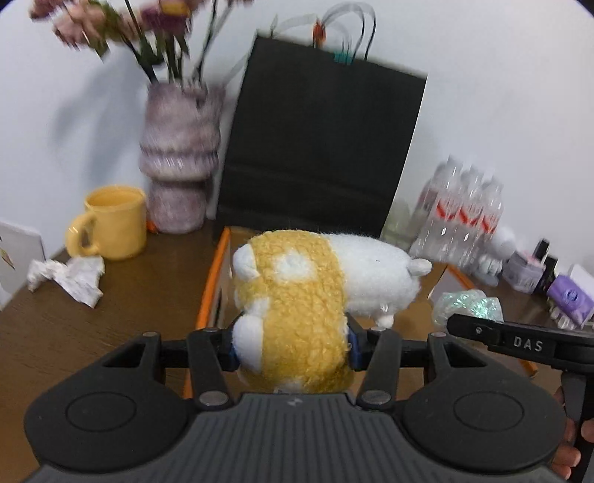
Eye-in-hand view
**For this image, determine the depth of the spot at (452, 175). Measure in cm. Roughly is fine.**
The spot at (452, 175) sits about 46 cm away.

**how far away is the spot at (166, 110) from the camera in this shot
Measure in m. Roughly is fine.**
I'd say 0.32 m.

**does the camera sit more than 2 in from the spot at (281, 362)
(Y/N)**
Y

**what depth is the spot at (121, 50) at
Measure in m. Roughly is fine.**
Its depth is about 0.36 m.

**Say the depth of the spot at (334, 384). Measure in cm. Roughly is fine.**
Somewhere near 10 cm.

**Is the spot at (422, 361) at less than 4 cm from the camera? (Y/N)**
N

